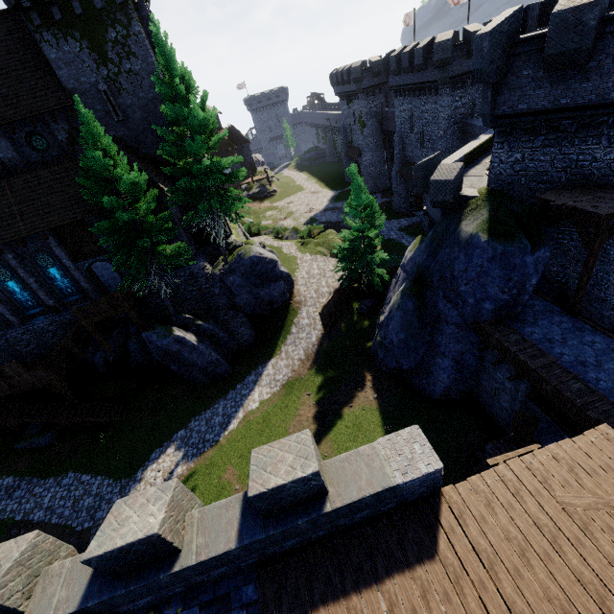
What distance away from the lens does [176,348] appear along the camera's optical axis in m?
22.1

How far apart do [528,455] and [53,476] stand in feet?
88.7

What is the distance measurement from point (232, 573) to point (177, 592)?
1115 mm

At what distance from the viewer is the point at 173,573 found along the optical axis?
5.64 metres

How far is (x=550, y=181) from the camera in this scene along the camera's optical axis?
14320 mm

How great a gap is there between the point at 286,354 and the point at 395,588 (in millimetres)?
19698

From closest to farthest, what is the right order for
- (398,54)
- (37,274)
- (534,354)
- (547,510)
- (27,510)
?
(547,510) < (534,354) < (27,510) < (37,274) < (398,54)

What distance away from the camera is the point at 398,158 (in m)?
38.7

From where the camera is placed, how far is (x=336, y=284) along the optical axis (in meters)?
28.6

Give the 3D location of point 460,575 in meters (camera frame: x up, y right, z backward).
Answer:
(-4.77, 2.74, -5.46)

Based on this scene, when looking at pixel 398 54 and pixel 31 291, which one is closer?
pixel 31 291

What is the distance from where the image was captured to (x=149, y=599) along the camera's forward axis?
5.99 meters

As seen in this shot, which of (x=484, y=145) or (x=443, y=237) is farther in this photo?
(x=484, y=145)

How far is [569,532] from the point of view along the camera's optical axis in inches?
219

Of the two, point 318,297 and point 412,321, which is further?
point 318,297

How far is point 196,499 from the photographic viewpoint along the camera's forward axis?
7043 mm

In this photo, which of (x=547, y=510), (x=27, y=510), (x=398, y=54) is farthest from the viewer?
(x=398, y=54)

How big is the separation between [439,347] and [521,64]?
13389 millimetres

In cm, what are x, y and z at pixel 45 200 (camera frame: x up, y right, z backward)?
(700, -1727, -2028)

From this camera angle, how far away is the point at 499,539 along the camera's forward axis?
5711mm

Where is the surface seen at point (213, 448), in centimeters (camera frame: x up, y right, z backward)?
(-933, -617, -2025)

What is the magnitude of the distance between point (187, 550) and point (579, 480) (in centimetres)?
784

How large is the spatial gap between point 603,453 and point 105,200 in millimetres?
21906
